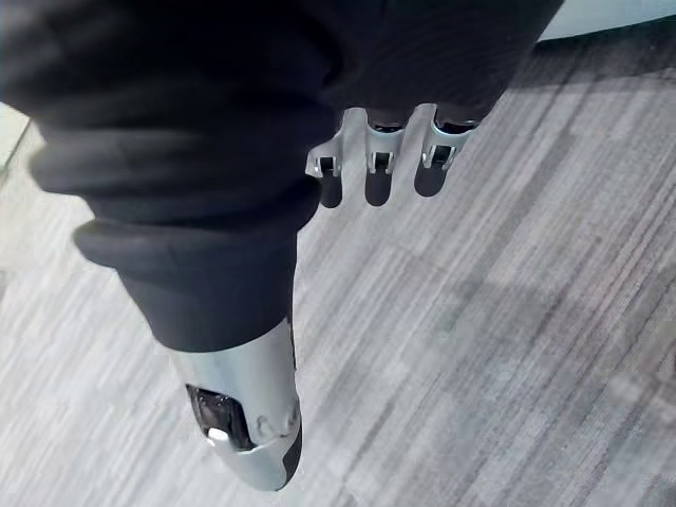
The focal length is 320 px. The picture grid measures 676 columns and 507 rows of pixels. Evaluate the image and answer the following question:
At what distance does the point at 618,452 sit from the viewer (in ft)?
1.44

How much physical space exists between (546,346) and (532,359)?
0.03m

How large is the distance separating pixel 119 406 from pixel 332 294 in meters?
0.97

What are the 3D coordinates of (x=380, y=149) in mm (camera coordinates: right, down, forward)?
(25, -57, 158)

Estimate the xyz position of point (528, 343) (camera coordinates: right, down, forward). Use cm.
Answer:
(33.7, 13.5, 54.4)

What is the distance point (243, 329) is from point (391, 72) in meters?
0.06

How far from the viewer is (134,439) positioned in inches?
41.15

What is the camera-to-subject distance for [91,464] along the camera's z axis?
113.5 centimetres

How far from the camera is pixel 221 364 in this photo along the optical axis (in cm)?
6.2

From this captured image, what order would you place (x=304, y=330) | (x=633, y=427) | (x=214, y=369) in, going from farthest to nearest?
(x=304, y=330) → (x=633, y=427) → (x=214, y=369)

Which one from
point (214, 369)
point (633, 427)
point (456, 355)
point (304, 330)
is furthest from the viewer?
point (304, 330)

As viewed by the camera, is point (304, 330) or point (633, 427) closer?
point (633, 427)

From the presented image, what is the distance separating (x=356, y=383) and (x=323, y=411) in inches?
4.00

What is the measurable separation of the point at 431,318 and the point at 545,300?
19.9cm

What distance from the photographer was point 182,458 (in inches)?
35.40

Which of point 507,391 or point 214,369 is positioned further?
point 507,391

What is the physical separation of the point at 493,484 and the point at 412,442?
14.0 cm

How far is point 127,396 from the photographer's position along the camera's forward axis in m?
1.17

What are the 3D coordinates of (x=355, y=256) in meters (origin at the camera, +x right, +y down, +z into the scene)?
(0.062, -0.022, 0.815)

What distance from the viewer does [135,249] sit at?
0.05m

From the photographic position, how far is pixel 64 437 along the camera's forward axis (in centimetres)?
131.0

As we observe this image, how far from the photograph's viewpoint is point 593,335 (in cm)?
49.9
